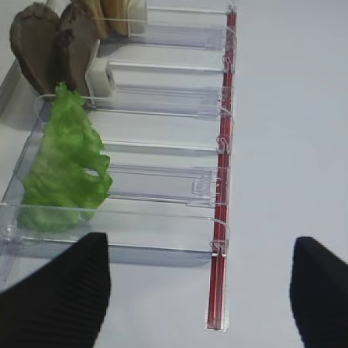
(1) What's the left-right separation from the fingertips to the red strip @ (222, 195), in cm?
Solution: Approximately 1.7 cm right.
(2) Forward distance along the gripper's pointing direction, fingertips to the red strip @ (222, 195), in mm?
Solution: Still 205 mm.
